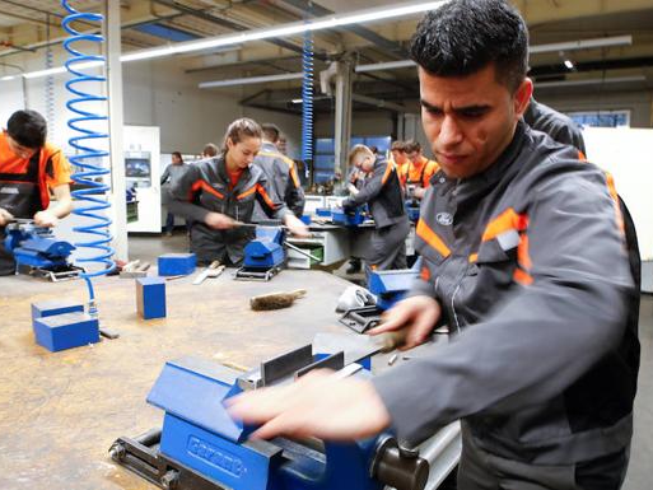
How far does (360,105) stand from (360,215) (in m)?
8.75

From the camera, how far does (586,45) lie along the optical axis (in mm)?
6510

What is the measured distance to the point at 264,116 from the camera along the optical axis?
13.1 metres

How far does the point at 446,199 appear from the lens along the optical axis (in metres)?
0.91

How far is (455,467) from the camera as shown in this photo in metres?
1.09

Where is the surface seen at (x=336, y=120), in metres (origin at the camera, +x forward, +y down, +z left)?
(7.61, -1.91, -0.15)

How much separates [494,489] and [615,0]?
20.2ft

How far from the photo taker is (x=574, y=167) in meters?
0.63

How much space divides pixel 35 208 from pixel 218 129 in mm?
9326

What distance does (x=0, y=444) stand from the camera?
85 cm

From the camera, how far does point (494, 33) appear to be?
63 cm

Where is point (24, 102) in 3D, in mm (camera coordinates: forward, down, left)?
(8227, -2435, 5154)

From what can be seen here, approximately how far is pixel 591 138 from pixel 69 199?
15.6 ft

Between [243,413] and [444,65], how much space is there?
49 centimetres

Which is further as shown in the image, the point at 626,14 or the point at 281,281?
the point at 626,14

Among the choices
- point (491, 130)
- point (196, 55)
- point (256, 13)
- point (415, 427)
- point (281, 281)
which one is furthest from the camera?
point (196, 55)

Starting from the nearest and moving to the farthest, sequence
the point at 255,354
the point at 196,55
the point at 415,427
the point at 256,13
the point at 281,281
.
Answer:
the point at 415,427
the point at 255,354
the point at 281,281
the point at 256,13
the point at 196,55

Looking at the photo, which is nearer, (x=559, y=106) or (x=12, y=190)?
(x=12, y=190)

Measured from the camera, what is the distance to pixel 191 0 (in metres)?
5.97

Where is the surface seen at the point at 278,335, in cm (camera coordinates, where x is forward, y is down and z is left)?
(152, 28, 15)

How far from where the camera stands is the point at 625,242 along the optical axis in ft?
1.95

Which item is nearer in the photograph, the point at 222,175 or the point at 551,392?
the point at 551,392

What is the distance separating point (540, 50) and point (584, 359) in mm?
7179
